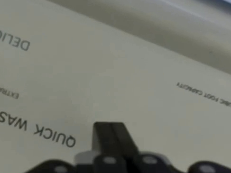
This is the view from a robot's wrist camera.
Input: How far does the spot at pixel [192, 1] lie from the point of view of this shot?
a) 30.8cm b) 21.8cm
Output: b
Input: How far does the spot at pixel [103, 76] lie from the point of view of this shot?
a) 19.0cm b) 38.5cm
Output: a
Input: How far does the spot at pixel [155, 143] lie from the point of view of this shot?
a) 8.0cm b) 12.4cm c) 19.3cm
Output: c
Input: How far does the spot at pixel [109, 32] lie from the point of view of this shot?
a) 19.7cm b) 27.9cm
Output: a
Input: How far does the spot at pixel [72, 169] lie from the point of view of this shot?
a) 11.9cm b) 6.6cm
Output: a
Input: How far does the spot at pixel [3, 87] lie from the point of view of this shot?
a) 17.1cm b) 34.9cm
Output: a
